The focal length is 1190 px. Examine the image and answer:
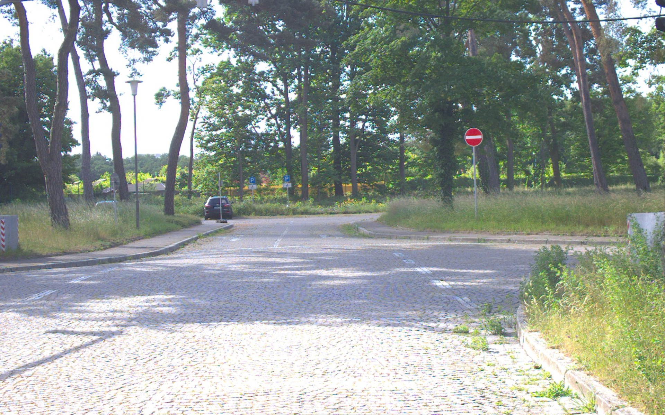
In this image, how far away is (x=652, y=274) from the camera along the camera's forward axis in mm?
10786

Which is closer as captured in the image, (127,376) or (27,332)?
(127,376)

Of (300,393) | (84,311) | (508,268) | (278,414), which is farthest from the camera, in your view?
(508,268)

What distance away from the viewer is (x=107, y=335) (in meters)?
12.9

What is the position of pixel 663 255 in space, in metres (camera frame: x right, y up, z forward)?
(3.39, -0.53, 12.09)

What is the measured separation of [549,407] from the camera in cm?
851

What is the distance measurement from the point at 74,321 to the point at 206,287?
446 cm

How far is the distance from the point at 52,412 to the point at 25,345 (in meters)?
4.42

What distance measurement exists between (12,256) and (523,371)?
2080 centimetres

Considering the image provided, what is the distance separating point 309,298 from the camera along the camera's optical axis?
16432 mm

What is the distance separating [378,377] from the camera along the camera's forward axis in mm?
9598

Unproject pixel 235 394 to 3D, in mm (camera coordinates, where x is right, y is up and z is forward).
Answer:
(-702, -1411, 8807)

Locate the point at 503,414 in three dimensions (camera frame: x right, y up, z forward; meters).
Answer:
(1.19, -1.45, 8.18)

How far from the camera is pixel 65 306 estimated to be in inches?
651

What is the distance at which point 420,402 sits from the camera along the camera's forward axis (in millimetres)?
8658

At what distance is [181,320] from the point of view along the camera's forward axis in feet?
46.0

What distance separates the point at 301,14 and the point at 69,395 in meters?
47.1

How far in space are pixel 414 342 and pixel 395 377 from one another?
2.11m

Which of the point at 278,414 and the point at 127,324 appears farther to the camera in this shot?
the point at 127,324

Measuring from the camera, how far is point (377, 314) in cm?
1411

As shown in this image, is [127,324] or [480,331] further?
[127,324]

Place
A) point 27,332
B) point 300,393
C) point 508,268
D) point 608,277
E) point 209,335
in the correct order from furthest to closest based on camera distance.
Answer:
point 508,268
point 27,332
point 209,335
point 608,277
point 300,393

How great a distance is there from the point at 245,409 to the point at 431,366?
2.43 meters
